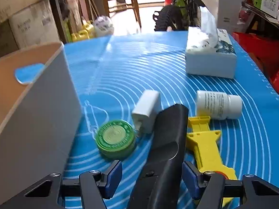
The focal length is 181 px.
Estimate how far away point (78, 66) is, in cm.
38.5
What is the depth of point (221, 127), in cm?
23.1
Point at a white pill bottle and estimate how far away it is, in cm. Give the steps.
Pixel: (219, 104)
Opposite edges: (217, 120), (220, 91)
Span in the image = √((220 − 217)² + (120 − 91)²) = 29 px
Physical span ≈ 3.7 cm
Depth = focal length × physical span / span in the image = 181 × 3.7 / 29 = 23.1 cm
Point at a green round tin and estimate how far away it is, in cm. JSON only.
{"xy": [116, 138], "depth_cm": 21.1}
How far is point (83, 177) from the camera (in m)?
0.087
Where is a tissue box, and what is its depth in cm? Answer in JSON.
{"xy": [210, 57], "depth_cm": 28.1}
